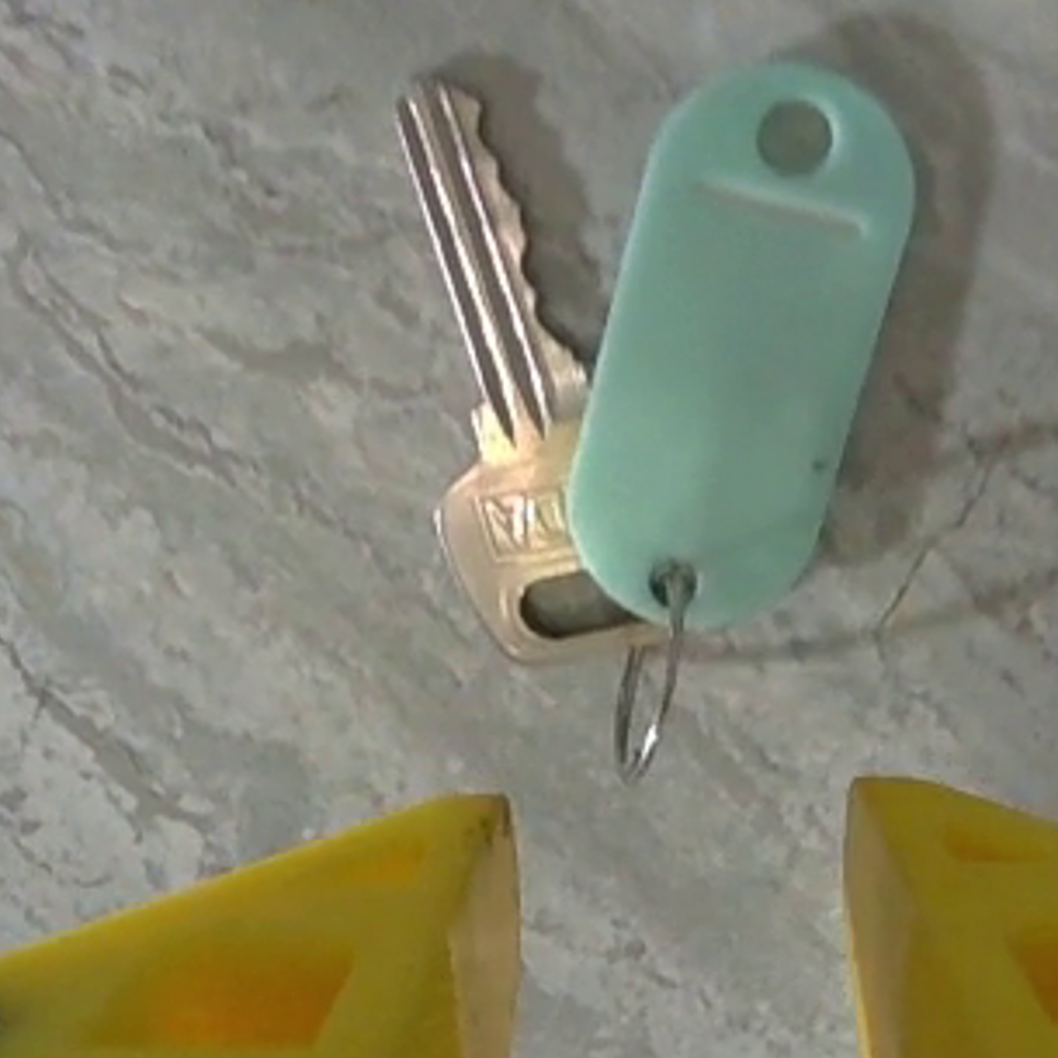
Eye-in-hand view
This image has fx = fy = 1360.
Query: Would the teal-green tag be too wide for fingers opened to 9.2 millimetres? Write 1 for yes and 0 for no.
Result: 1
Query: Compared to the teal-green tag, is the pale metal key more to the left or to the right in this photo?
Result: left
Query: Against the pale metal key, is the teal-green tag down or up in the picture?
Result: up
